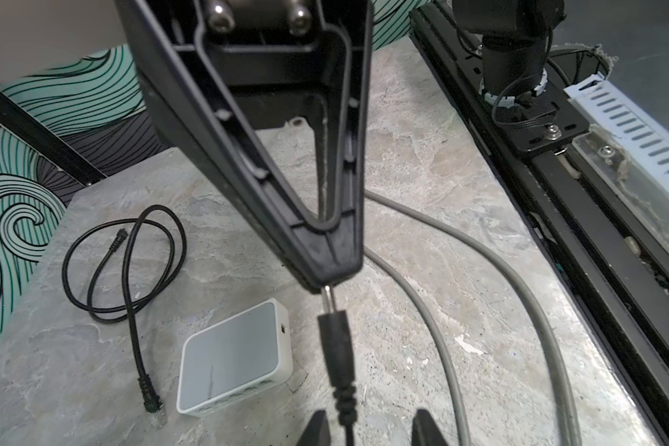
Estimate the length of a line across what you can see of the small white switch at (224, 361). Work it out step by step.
Real size ≈ 11.0 cm
Edges: (178, 381), (290, 335)
Size in pixels = √((290 − 178)² + (381 − 335)²) = 121 px
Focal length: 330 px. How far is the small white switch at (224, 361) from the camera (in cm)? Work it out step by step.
Depth = focal length × real size / size in pixels = 330 × 11.0 / 121 = 30.0 cm
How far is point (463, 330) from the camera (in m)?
0.26
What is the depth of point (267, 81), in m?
0.10
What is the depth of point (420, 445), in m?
0.08
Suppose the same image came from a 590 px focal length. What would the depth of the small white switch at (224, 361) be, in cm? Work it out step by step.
Depth = focal length × real size / size in pixels = 590 × 11.0 / 121 = 53.6 cm
